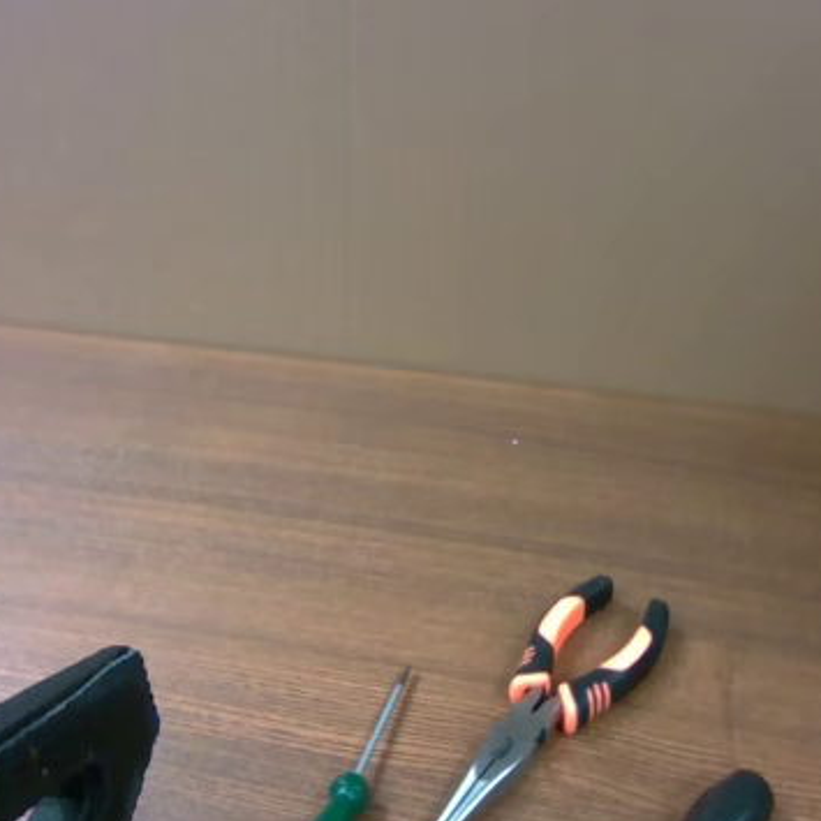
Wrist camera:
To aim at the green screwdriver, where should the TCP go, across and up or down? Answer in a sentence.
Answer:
For the TCP to aim directly at the green screwdriver, the required in-plane correction is 62 millimeters left and 168 millimeters down.
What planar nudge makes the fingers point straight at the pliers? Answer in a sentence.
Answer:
The sideways and vertical offset from the gripper's axis to the pliers is 14 millimeters right and 172 millimeters down.
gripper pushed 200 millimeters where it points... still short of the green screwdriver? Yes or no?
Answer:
No
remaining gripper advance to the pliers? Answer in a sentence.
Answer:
For the fingertips to be even with the pliers, the arm must advance 164 millimeters.
